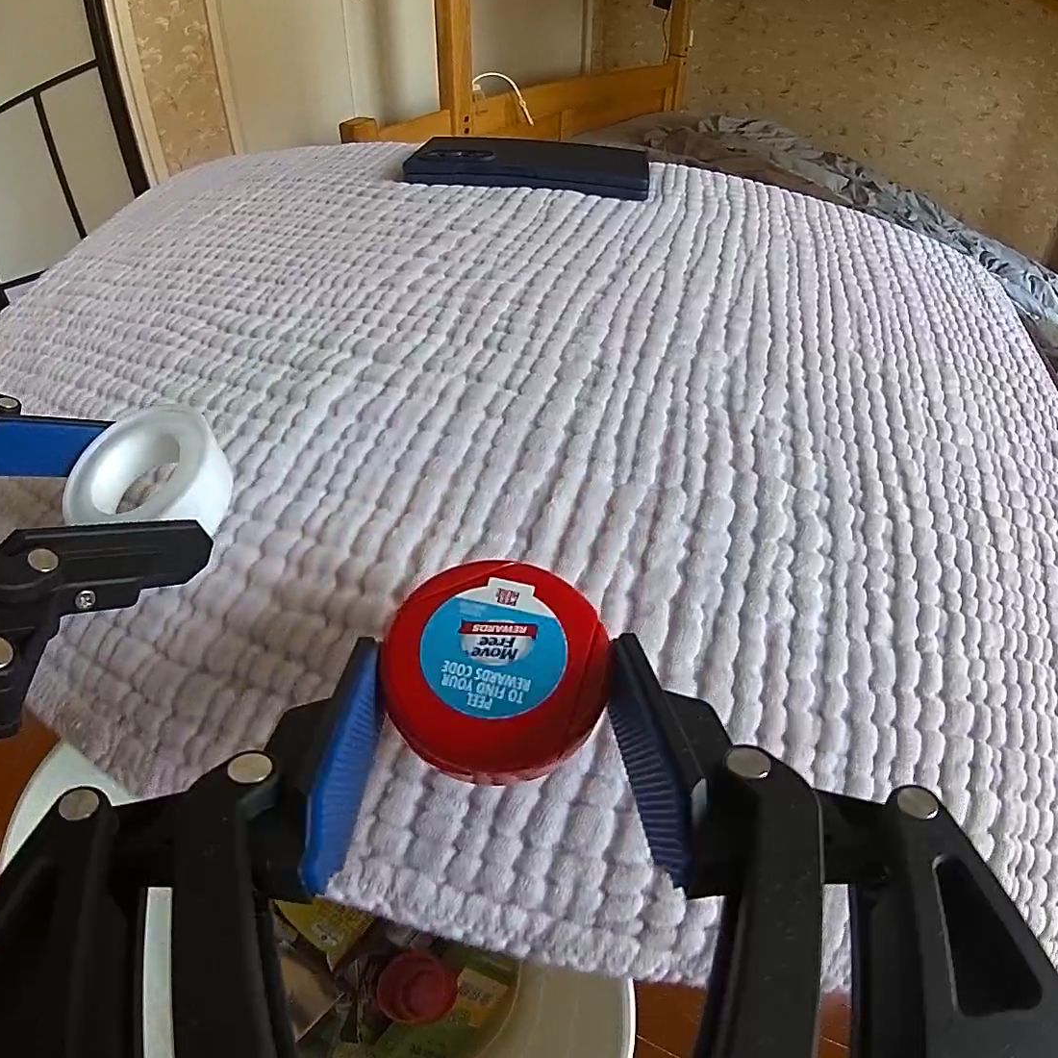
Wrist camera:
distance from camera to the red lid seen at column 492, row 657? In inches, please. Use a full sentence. The distance from the camera to the red lid seen at column 492, row 657 is 4.4 in.
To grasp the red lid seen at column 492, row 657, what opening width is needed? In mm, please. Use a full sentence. The width across the red lid seen at column 492, row 657 works out to 43 mm.
